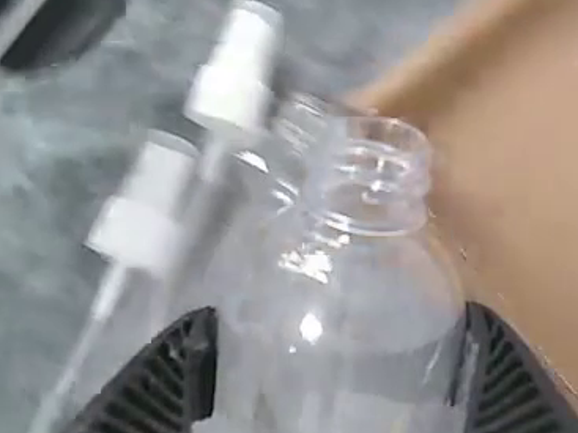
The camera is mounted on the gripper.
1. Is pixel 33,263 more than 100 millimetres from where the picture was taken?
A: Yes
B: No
A
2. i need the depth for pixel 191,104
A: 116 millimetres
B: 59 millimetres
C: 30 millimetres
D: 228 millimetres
D
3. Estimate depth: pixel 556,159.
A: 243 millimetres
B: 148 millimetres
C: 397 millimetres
A
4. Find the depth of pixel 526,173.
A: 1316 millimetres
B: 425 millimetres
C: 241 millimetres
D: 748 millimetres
C
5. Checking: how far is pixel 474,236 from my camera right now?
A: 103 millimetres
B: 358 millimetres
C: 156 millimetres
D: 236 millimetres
D
